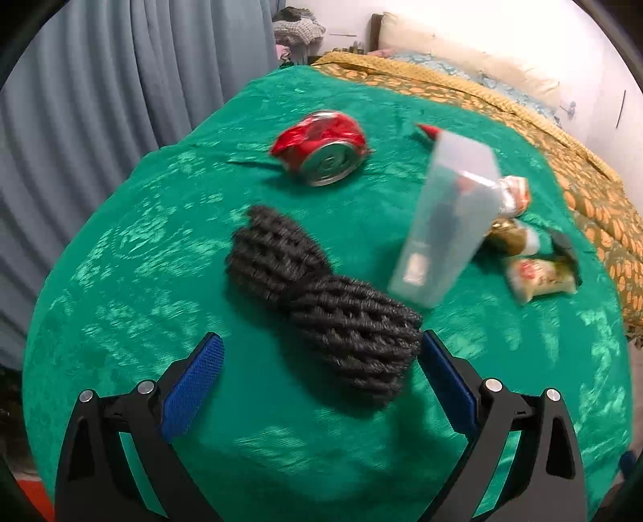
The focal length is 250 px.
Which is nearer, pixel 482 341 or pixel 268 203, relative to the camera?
pixel 482 341

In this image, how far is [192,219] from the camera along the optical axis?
7.49 inches

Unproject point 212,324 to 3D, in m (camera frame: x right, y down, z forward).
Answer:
(-0.064, 0.033, 0.134)

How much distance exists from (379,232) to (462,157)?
9.7 centimetres

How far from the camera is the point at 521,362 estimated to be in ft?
0.38

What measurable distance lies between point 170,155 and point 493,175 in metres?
0.35

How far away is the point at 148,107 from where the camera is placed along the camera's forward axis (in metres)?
0.77

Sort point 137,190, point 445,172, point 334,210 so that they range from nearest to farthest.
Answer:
point 445,172 → point 334,210 → point 137,190

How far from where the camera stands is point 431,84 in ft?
2.07

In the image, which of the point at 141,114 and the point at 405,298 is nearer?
the point at 405,298

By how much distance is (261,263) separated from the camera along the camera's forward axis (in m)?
0.12

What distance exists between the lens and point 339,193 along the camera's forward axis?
209 millimetres

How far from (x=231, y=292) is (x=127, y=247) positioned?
0.411ft

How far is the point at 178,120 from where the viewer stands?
960 millimetres

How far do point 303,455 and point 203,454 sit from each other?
0.168 feet

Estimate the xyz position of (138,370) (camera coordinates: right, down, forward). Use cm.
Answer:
(-11.2, 6.2, 11.1)

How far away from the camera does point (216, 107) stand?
116.4 cm

